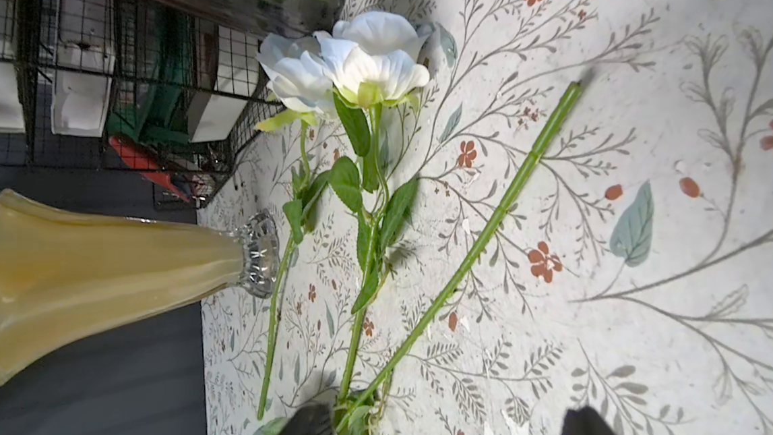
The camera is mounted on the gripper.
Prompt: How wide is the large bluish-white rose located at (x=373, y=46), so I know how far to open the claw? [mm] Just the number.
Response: 62

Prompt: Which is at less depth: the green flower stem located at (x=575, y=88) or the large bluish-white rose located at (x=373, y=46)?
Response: green flower stem

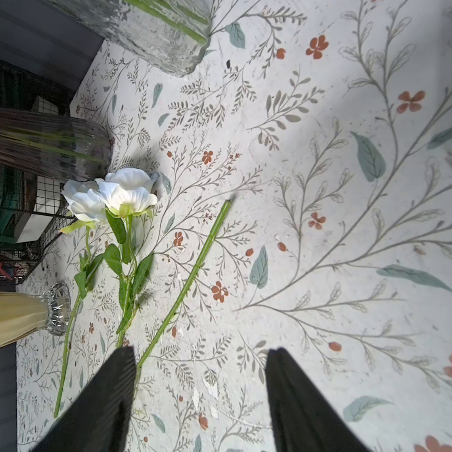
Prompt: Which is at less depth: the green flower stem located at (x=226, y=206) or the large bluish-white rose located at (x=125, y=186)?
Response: green flower stem

